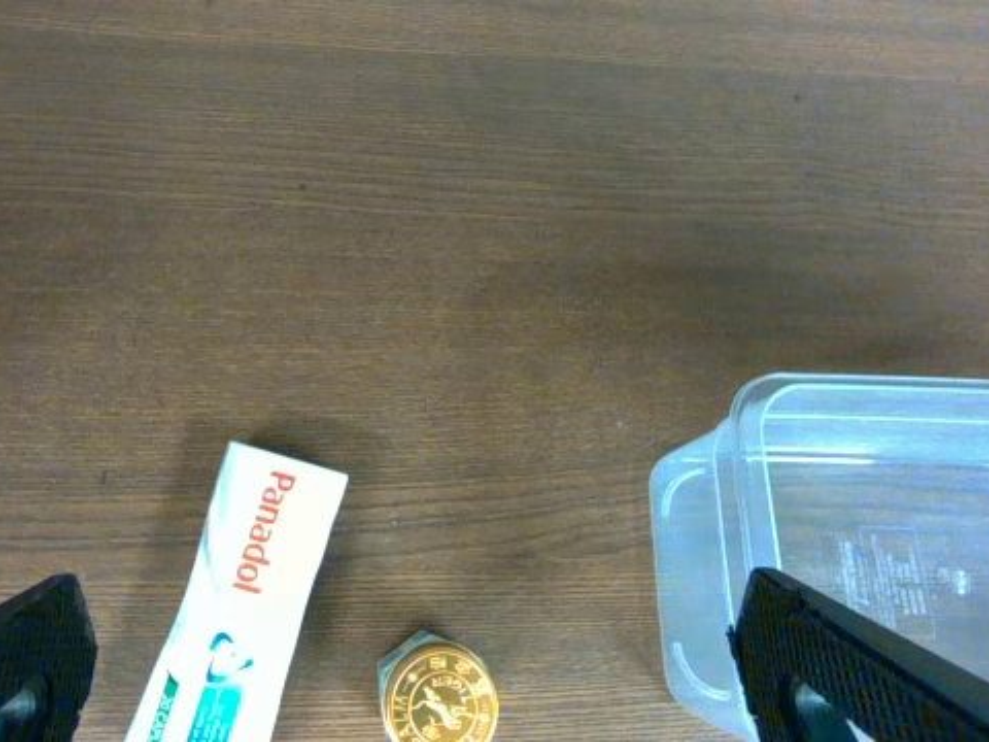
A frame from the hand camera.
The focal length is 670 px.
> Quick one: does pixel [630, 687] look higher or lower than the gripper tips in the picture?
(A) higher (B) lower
(B) lower
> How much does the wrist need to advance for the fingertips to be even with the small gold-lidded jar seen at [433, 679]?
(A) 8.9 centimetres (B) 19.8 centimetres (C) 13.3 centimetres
(A) 8.9 centimetres
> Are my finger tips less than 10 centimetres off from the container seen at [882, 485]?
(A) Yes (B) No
(B) No
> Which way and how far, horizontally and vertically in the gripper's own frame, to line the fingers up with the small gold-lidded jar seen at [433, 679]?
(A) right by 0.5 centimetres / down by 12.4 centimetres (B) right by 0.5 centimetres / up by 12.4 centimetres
(A) right by 0.5 centimetres / down by 12.4 centimetres
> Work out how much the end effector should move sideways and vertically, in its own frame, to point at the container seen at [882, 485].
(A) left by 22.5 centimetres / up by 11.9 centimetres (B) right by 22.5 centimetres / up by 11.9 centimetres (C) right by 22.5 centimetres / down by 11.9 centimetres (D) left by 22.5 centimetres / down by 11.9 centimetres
(C) right by 22.5 centimetres / down by 11.9 centimetres
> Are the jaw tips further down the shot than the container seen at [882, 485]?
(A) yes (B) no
(A) yes
